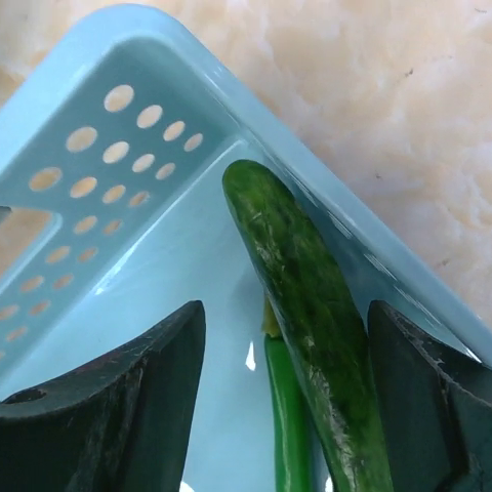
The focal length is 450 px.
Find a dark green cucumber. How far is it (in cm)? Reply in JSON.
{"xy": [293, 260], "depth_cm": 13.9}
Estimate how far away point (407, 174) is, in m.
0.172
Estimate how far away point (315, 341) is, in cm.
13.6
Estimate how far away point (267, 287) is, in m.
0.146
